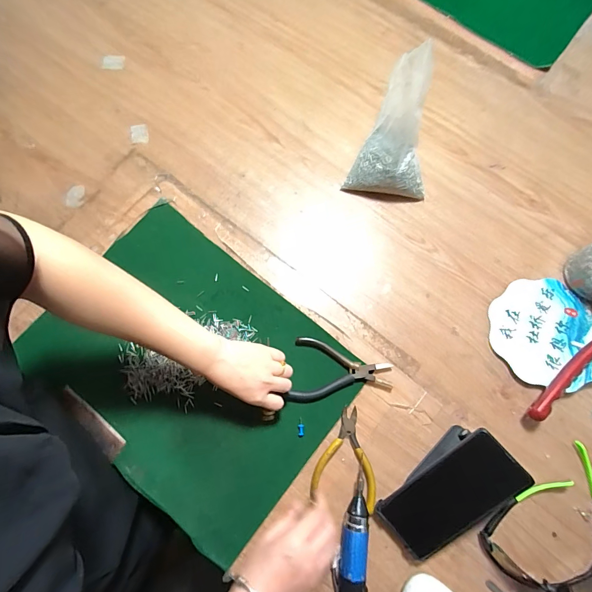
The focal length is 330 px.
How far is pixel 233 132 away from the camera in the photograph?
0.580 metres

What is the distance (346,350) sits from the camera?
480 millimetres

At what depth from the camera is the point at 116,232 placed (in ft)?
1.737

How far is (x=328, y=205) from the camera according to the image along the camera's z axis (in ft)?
1.791

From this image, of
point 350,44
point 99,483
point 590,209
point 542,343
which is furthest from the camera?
point 350,44

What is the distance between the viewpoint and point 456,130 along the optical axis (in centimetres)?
57.8

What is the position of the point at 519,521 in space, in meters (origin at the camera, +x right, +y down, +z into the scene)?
(0.289, 0.291, 0.427)

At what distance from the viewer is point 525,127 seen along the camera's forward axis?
0.574 metres

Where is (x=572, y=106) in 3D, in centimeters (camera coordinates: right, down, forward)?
(49.6, -34.0, 59.1)

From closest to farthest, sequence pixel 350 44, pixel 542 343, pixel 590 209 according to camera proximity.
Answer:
pixel 542 343, pixel 590 209, pixel 350 44

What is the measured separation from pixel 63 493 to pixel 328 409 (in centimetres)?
30.8

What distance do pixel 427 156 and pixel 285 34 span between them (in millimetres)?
371

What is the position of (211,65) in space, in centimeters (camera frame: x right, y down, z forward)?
(-15.9, -43.1, 61.9)

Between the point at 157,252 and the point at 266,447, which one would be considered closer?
the point at 266,447

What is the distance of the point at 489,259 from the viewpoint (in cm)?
51.7

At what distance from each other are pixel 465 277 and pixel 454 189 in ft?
0.502

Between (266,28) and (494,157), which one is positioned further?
(266,28)

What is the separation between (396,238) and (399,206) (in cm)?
5.6

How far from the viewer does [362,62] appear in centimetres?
62.3

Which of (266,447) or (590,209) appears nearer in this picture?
(266,447)

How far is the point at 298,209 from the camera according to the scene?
0.546 meters

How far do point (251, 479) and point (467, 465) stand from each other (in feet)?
0.879

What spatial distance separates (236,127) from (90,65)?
0.992 feet
